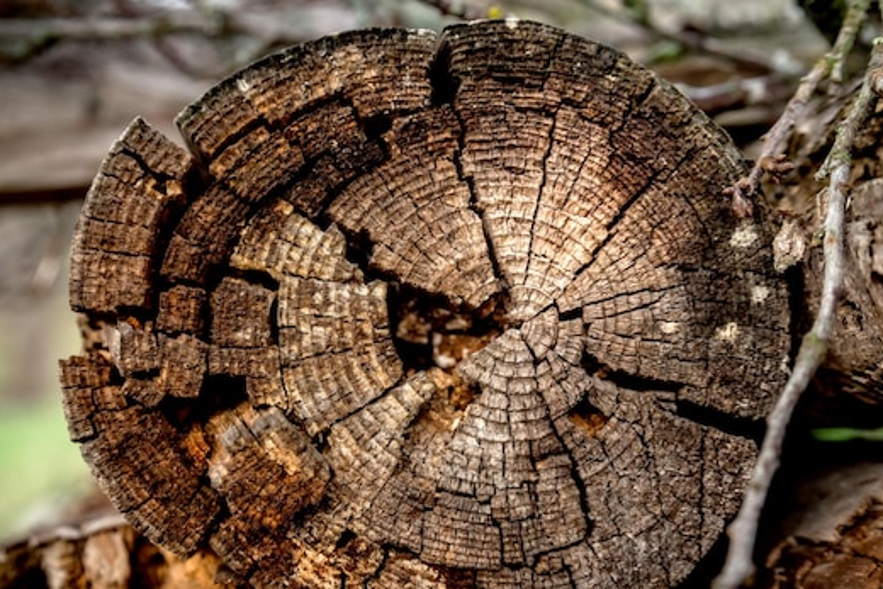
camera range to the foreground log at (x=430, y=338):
35.9 centimeters.
